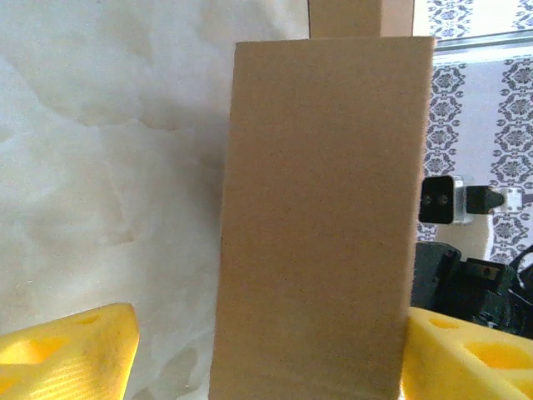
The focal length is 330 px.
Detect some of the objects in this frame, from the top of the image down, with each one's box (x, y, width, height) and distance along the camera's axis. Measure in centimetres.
- brown cardboard box: [309, 0, 105, 38], 22.7 cm
- brown cardboard box: [210, 38, 223, 362], 8.1 cm

